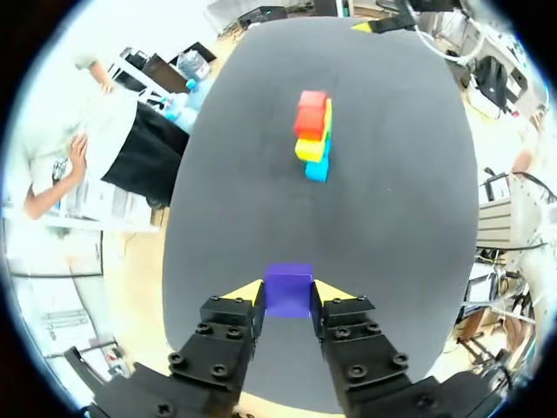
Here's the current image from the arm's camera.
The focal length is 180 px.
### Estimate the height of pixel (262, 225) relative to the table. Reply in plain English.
Pixel (262, 225) is 0.0 cm above the table.

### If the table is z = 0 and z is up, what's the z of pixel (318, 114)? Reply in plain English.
Pixel (318, 114) is 11.9 cm above the table.

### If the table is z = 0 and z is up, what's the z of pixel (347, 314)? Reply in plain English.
Measured up from the table, pixel (347, 314) is at 22.2 cm.

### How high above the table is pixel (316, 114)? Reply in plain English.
Pixel (316, 114) is 11.9 cm above the table.

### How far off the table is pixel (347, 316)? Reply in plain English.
Pixel (347, 316) is 22.2 cm above the table.

